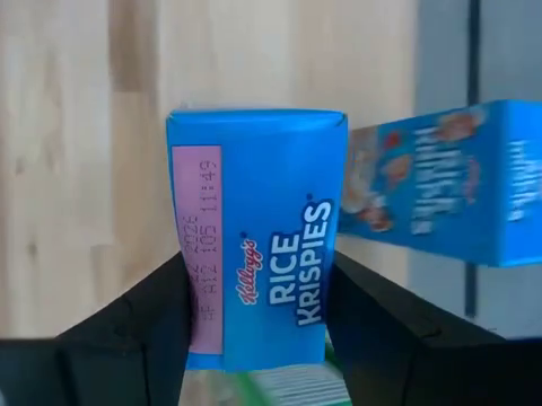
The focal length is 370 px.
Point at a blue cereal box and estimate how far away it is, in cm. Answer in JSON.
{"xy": [456, 191], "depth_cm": 17.2}
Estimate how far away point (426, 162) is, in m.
0.188
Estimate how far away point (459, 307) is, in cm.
165.4
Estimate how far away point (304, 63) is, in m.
0.250
